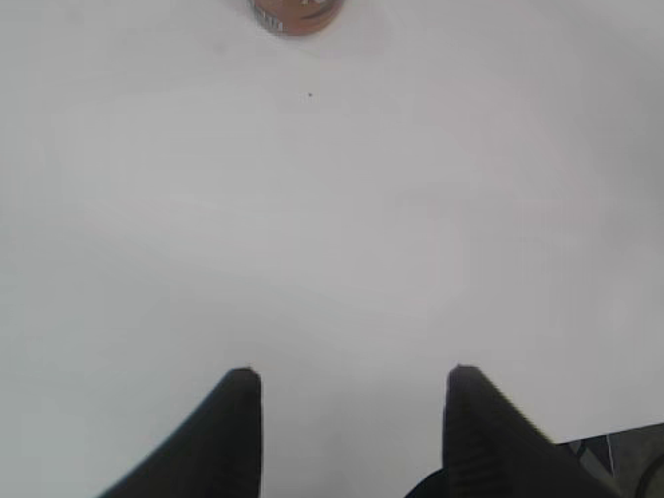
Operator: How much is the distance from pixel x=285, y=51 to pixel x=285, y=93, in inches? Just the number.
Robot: 0.9
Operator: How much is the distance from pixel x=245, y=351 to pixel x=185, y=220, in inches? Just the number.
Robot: 3.2
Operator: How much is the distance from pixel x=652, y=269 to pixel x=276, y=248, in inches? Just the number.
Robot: 9.2
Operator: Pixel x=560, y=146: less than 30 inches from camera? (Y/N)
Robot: Y
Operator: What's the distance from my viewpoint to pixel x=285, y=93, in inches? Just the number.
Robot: 15.0
